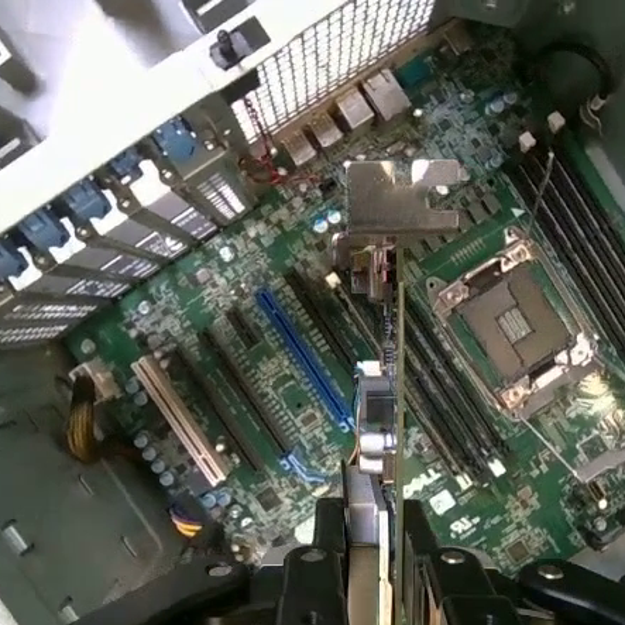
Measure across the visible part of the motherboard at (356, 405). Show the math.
True size ≈ 30.6 cm
Edges: (202, 513), (624, 220)
Apparent size = √((624 - 202)² + (513 - 220)²) = 514 px
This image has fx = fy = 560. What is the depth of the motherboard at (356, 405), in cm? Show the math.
Distance from the camera = focal length × true size / apparent size = 560 × 30.6 / 514 = 33.3 cm
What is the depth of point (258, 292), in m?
0.322
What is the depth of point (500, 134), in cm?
32.6
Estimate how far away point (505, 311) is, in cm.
33.0
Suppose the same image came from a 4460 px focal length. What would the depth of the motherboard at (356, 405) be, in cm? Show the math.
Distance from the camera = focal length × true size / apparent size = 4460 × 30.6 / 514 = 265.5 cm
